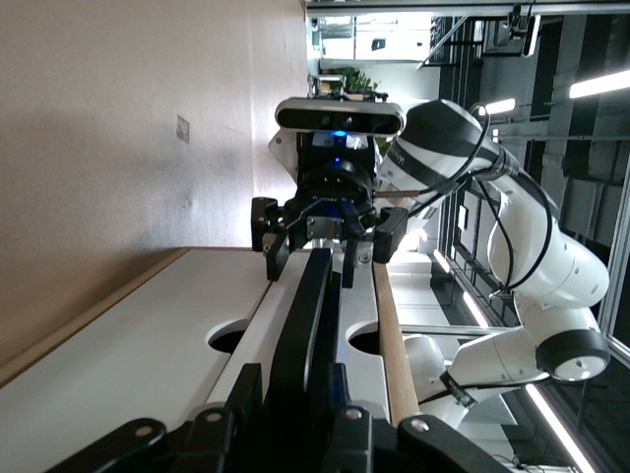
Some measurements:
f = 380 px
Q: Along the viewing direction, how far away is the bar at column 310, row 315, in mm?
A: The depth is 179 mm.
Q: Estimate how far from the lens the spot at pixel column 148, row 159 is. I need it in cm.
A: 32.6 cm or so.
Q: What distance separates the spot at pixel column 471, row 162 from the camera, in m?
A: The camera is 0.435 m from the spot at pixel column 471, row 162.
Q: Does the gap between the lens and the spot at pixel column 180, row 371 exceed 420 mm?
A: No
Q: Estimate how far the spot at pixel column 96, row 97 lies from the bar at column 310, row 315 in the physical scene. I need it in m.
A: Estimated: 0.215 m.
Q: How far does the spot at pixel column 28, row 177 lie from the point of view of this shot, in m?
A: About 0.207 m.
